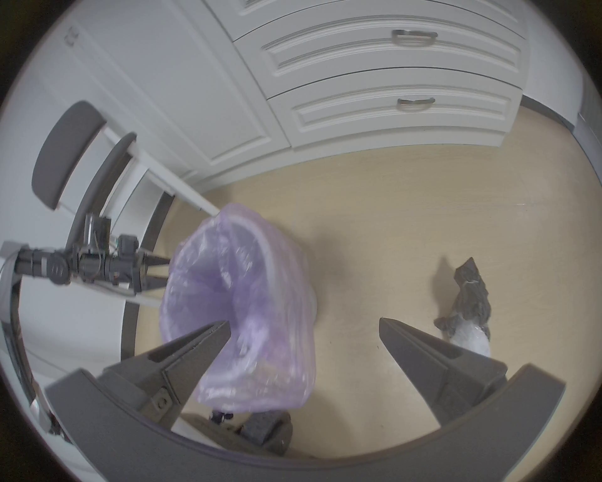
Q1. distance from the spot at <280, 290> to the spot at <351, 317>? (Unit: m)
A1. 0.243 metres

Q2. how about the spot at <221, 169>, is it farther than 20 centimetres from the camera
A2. yep

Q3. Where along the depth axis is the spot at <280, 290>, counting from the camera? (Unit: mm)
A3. 157 millimetres

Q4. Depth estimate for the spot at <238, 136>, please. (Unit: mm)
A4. 474 millimetres

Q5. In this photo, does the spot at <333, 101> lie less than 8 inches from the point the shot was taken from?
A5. nope

